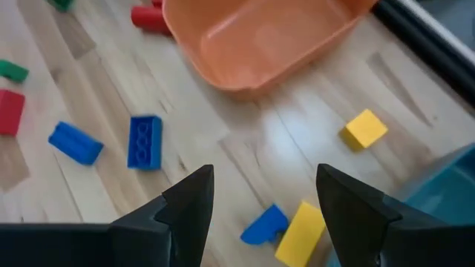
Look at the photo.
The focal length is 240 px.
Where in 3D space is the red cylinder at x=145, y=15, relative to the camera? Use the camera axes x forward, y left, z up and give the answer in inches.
(12.6, 5.0, 6.4)
